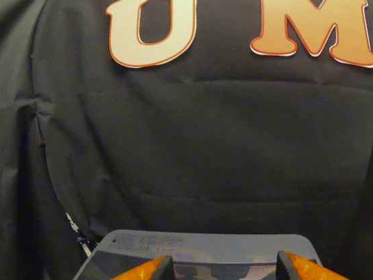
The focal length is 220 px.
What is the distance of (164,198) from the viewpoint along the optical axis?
64.2 cm

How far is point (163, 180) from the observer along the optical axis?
0.633 meters

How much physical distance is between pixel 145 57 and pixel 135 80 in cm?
7.6

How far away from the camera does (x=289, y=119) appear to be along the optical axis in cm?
50.8

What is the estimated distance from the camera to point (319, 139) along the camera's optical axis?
1.632 feet

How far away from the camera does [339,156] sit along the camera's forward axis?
0.490 metres

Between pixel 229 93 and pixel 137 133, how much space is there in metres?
0.283

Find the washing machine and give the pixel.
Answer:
(220, 250)

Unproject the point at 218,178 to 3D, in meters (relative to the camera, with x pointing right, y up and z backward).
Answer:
(0.085, -0.119, -0.585)

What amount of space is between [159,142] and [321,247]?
64.7 cm

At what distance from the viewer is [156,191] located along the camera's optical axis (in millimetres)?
647

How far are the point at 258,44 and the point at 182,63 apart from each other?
199 mm

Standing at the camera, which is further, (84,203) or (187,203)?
(84,203)

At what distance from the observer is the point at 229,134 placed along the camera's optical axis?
0.553 metres

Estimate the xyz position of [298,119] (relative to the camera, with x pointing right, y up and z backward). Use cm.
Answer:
(27.5, 6.6, -50.1)

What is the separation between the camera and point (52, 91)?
0.636 meters

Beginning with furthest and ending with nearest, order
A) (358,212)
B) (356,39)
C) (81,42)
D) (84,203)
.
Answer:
1. (84,203)
2. (81,42)
3. (356,39)
4. (358,212)

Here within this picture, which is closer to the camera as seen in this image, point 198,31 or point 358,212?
point 358,212
